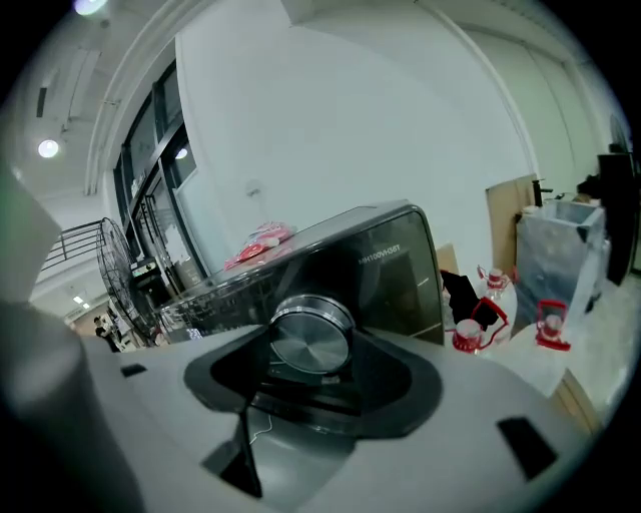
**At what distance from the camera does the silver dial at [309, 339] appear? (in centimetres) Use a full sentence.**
Along the camera's viewing axis, the silver dial at [309, 339] is 9.1 centimetres out.

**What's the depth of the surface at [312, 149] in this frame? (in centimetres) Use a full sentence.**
Looking through the camera, the surface at [312, 149] is about 73.3 centimetres away.

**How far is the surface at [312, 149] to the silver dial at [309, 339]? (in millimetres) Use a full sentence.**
Measured point to point, the surface at [312, 149] and the silver dial at [309, 339] are 904 millimetres apart.

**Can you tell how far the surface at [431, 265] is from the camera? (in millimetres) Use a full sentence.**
The estimated depth of the surface at [431, 265] from the camera is 94 millimetres.

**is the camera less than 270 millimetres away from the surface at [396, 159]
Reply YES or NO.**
NO

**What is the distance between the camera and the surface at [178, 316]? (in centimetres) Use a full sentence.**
The range from the camera to the surface at [178, 316] is 12.7 centimetres.

